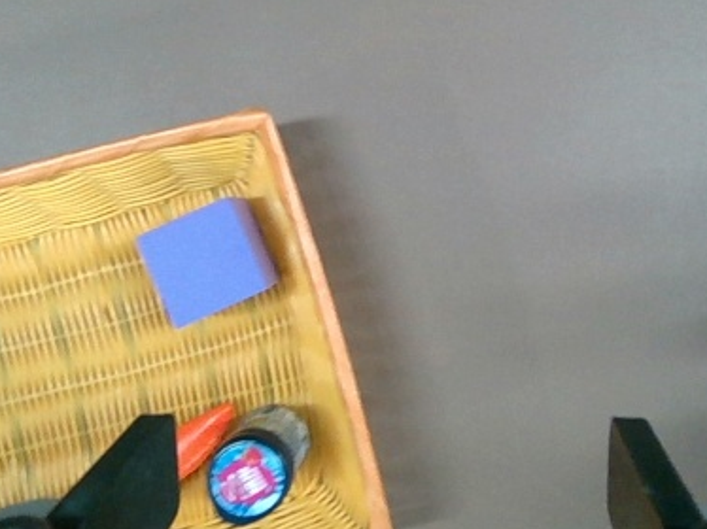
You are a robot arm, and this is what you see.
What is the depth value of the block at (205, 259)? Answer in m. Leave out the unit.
0.434
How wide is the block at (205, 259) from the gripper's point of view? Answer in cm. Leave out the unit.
6.8
